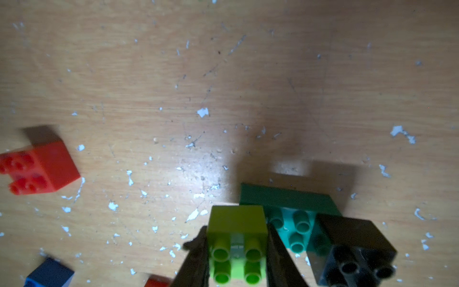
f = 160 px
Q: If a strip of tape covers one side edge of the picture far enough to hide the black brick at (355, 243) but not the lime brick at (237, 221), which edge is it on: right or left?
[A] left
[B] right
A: B
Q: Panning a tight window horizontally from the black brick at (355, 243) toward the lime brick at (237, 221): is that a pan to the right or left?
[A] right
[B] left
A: B
